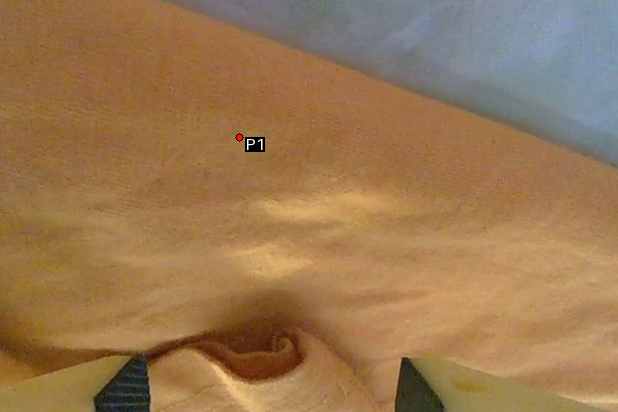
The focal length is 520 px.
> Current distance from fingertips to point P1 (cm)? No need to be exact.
4 centimeters
